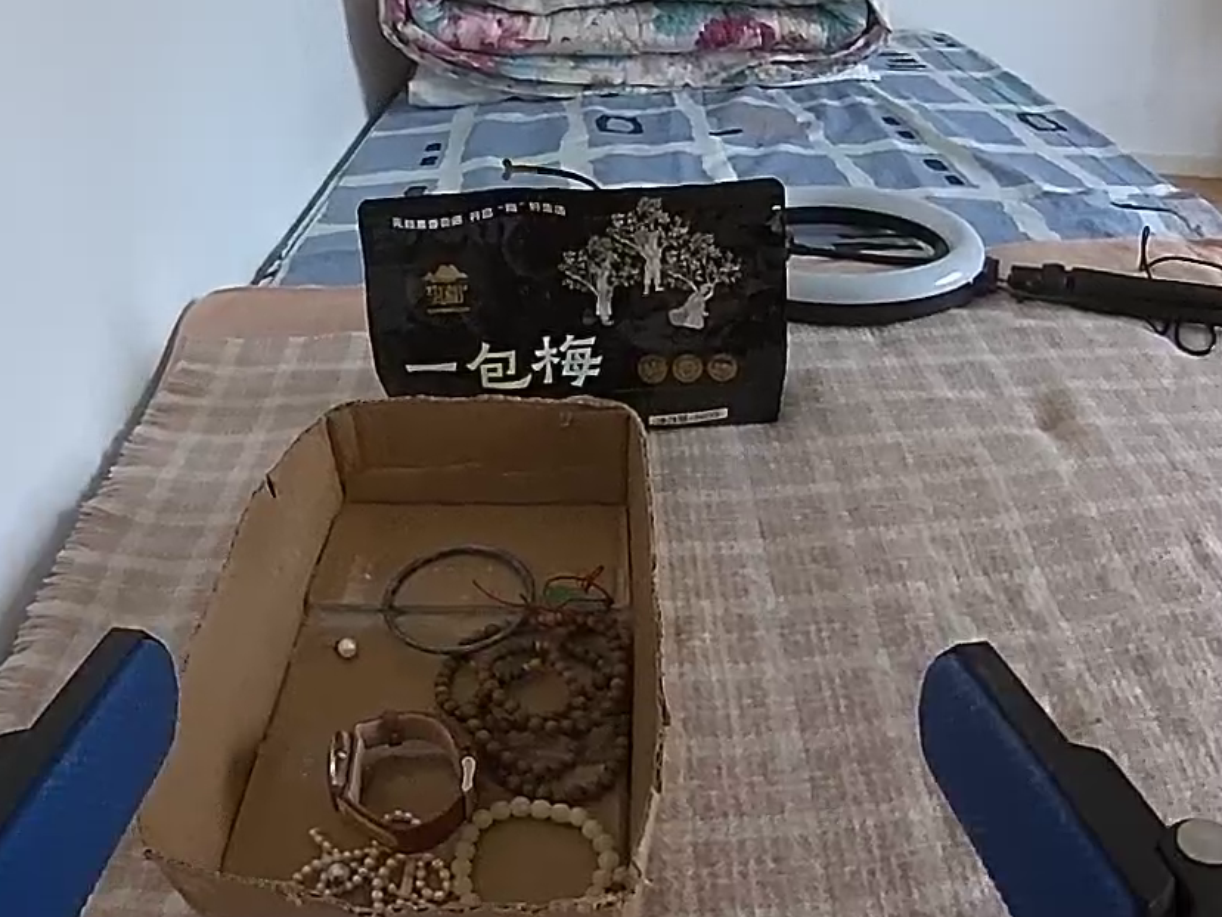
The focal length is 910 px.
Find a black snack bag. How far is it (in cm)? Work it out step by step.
Location: (576, 301)
Opposite edges: (367, 313), (786, 300)
Apparent span = sqrt((786 - 367)**2 + (313 - 300)**2) = 419 px
True span ~ 23.5 cm
Distance from the camera = focal length * true span / apparent span = 910 * 23.5 / 419 = 51.0 cm
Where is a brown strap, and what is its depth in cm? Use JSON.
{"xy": [393, 774], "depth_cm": 33.9}
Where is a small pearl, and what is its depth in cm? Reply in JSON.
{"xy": [346, 646], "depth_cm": 39.4}
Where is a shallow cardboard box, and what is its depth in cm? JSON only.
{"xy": [495, 436], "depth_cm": 46.2}
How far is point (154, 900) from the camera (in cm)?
29.4
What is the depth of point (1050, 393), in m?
0.523
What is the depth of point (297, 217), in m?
0.967
